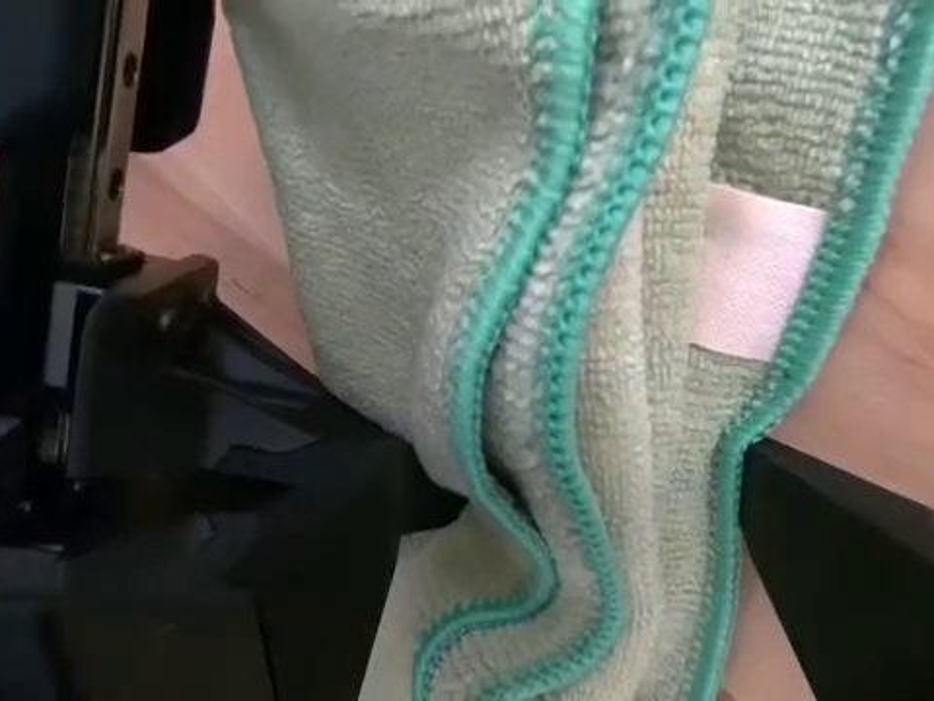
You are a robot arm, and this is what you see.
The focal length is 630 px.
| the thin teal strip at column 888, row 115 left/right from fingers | right by 0.04 meters |
